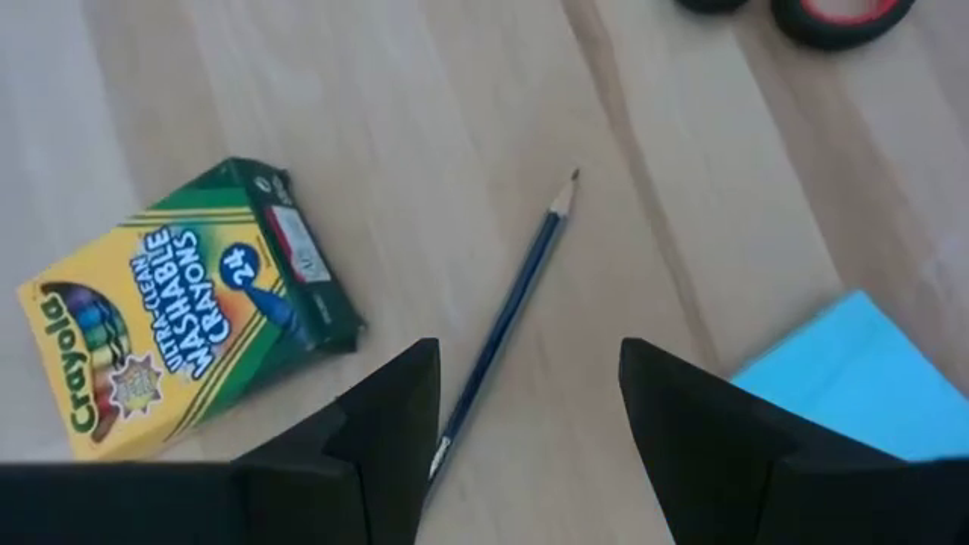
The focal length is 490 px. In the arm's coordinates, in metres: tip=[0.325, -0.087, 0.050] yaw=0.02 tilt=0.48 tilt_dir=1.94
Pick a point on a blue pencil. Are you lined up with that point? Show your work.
Blue pencil: pixel (500, 330)
Spot straight below the gripper: (548, 351)
Gap right in the picture ≈ -0.017 m
Gap up in the picture ≈ 0.007 m
Picture right, in the arm's axes = (cos(yaw), sin(yaw)) = (cos(0.02), sin(0.02)) = (1.000, 0.020)
Picture up, in the arm's axes = (-sin(yaw), cos(yaw)) = (-0.020, 1.000)
Move = gap right * picture right + gap up * picture up = -0.017 * (1.000, 0.020) + 0.007 * (-0.020, 1.000) = (-0.017, 0.007) m
Target = tip + move = (0.325, -0.087) + (-0.017, 0.007) = (0.308, -0.080) m
Length of the move = sqrt((-0.017)^2 + 0.007^2) = 0.018 m
Lined up (within 0.02 m)? 0.018 < 0.02, so yes
